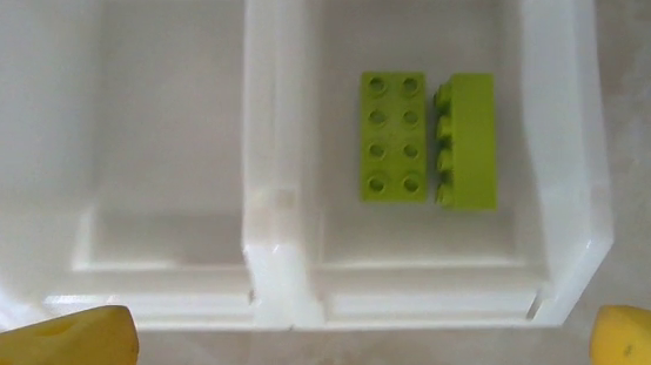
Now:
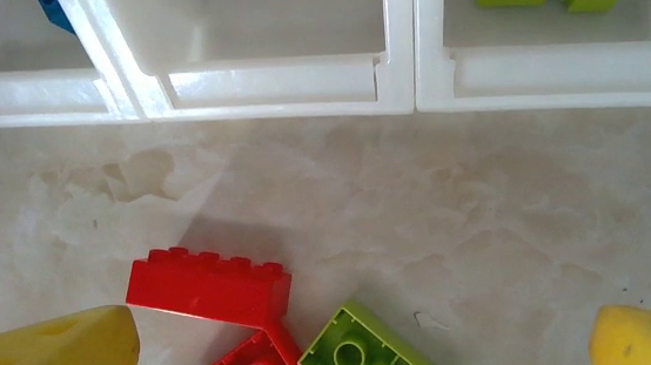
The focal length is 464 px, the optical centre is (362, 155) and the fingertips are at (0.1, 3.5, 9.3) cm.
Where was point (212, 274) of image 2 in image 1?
out of view
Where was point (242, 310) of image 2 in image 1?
out of view
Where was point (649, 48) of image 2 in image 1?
[498, 290]
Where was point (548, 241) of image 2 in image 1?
out of view
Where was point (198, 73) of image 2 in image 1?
[76, 296]
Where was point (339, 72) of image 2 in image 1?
[215, 300]
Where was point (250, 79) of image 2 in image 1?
[129, 301]
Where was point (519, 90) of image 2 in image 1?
[387, 317]
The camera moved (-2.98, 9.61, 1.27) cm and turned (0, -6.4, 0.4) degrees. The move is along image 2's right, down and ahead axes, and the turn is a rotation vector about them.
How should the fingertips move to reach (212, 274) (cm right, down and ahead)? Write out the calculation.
Match in image 1: out of view, so can't triangulate
Depth ≈ 19.7 cm
Right of the camera = (x - centre x) · depth / focal length = (212 - 362) · 19.7 / 464 = -6.4 cm
Down from the camera = (y - centre y) · depth / focal length = (274 - 155) · 19.7 / 464 = 5.1 cm
From the fingertips = (right, down, depth) - fingertips = (-6.4, 5.1, 19.7) - (0.1, 3.5, 9.3) = (-6.5, 1.6, 10.4) cm
Between the fingers? no
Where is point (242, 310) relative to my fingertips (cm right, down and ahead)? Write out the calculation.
Match in image 1: out of view, so can't triangulate
Depth ≈ 19.1 cm
Right of the camera = (x - centre x) · depth / focal length = (242 - 362) · 19.1 / 464 = -4.9 cm
Down from the camera = (y - centre y) · depth / focal length = (310 - 155) · 19.1 / 464 = 6.4 cm
From the fingertips = (right, down, depth) - fingertips = (-4.9, 6.4, 19.1) - (0.1, 3.5, 9.3) = (-5.0, 2.9, 9.8) cm
Between the fingers? no
